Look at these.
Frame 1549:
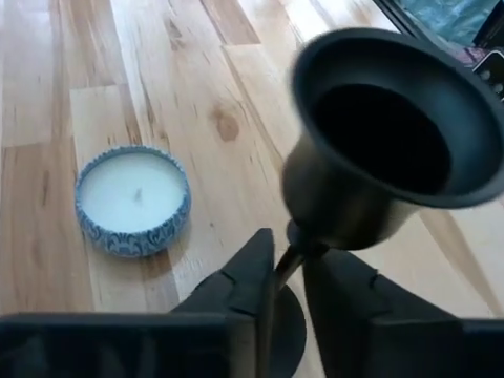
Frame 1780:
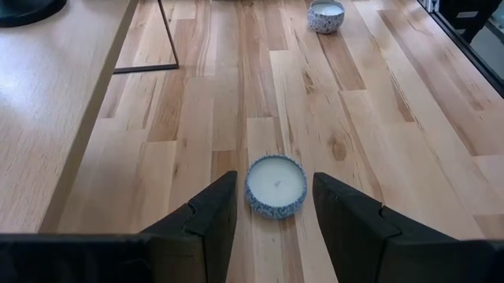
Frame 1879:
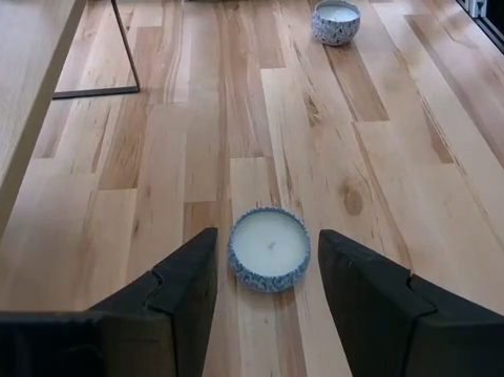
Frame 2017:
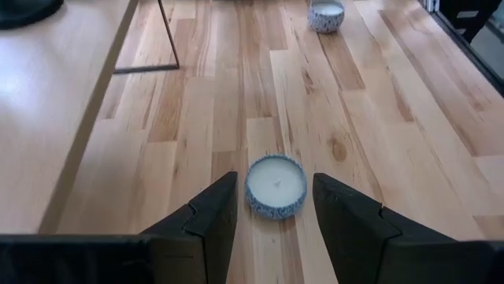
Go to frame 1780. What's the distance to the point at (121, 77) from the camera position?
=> 39.3 centimetres
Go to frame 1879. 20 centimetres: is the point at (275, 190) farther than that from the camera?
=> Yep
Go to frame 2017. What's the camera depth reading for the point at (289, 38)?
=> 44.8 centimetres
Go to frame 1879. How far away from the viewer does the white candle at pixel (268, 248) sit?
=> 25.6 centimetres
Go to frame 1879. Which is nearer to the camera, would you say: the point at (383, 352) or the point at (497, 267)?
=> The point at (383, 352)
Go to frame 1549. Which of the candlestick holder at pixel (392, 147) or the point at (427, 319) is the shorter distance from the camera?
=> The point at (427, 319)
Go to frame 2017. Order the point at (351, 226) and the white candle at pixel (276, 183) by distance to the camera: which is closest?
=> The point at (351, 226)
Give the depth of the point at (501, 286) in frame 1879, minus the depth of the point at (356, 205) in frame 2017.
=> 19.5 centimetres
